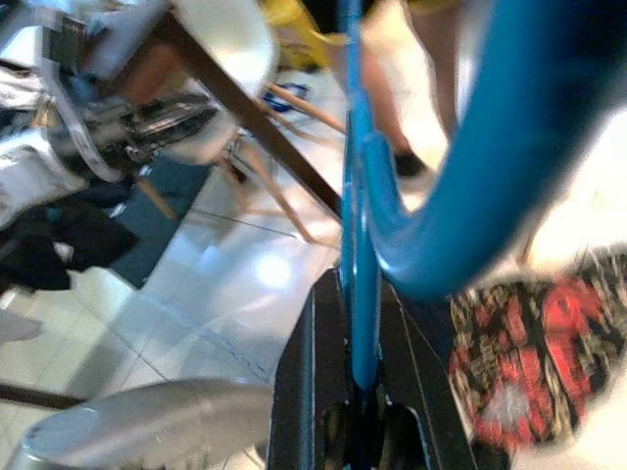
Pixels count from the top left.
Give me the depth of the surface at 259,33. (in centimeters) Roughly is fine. 83 centimeters
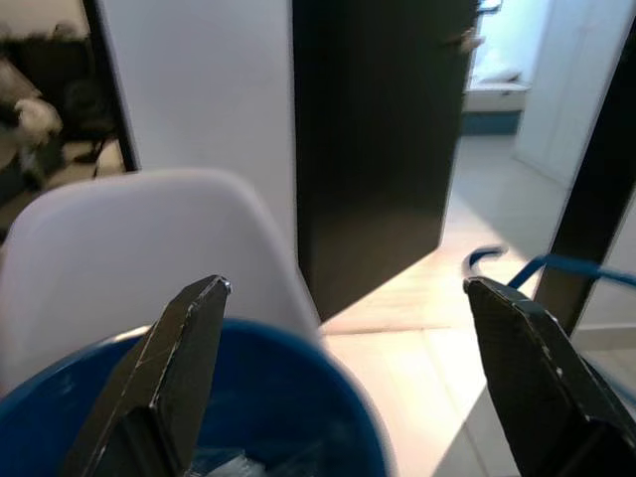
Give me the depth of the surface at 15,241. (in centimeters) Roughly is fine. 41 centimeters
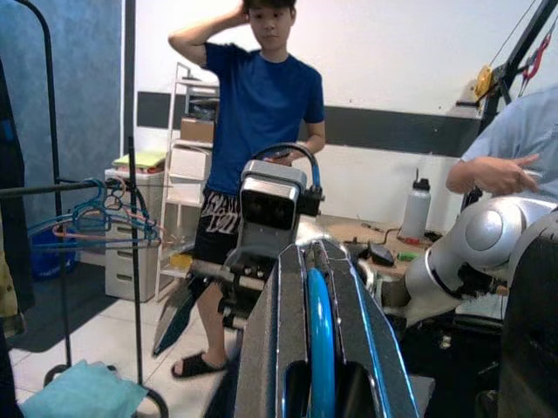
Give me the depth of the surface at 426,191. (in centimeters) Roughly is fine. 124 centimeters
